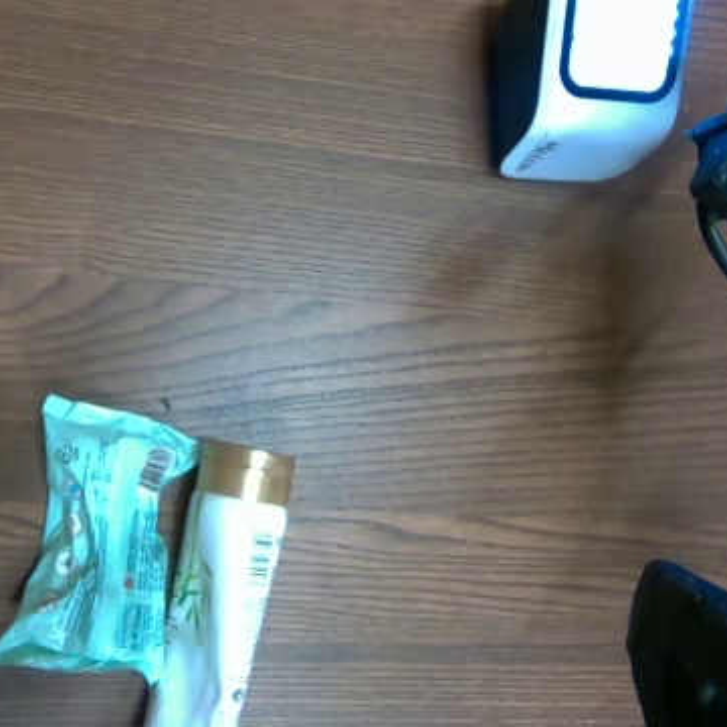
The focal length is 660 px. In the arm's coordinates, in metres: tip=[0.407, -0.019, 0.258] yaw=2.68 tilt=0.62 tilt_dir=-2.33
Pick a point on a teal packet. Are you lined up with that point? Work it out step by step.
Teal packet: at (85, 627)
Where the gripper would land if it went straight down: (172, 494)
Gap right in the image: about -0.039 m
Gap up in the image: about -0.060 m
Image right, in the arm's axes = (cos(yaw), sin(yaw)) = (cos(2.68), sin(2.68)) = (-0.895, 0.445)
Image up, in the arm's axes = (-sin(yaw), cos(yaw)) = (-0.445, -0.895)
Move = gap right * image right + gap up * image up = -0.039 * (-0.895, 0.445) + (-0.060) * (-0.445, -0.895) = (0.062, 0.036) m
Target = tip + move = (0.407, -0.019) + (0.062, 0.036) = (0.469, 0.017) m
Length of the move = sqrt(0.062^2 + 0.036^2) = 0.072 m
Lined up (within 0.02 m)? 0.072 >= 0.02, so no
